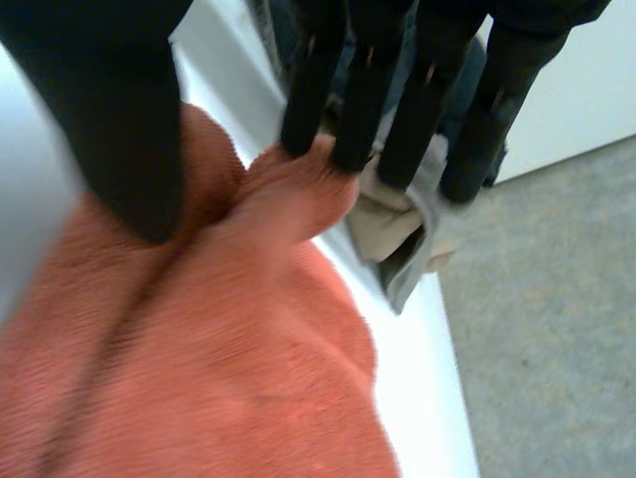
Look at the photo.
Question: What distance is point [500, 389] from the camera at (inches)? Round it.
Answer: 24

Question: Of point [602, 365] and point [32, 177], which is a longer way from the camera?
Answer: point [602, 365]

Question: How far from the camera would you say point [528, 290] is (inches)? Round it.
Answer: 26

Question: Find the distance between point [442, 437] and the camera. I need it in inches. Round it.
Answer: 17

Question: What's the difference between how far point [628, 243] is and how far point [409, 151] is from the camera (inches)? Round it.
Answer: 19

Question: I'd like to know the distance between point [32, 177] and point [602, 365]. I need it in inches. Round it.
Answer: 26

